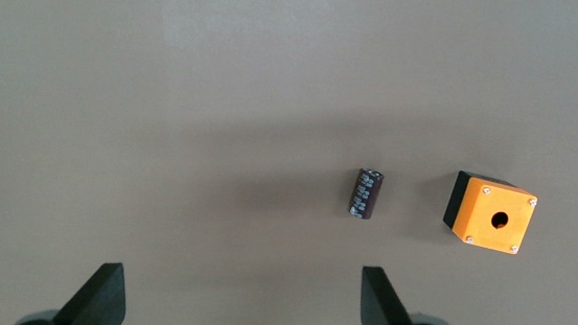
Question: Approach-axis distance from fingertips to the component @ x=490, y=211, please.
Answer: about 318 millimetres

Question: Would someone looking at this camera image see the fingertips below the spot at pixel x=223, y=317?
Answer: no

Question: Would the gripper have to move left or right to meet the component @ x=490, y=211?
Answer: right

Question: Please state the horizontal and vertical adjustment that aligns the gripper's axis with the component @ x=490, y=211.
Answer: right: 280 millimetres, down: 79 millimetres

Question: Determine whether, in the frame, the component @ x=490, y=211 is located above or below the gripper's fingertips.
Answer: above

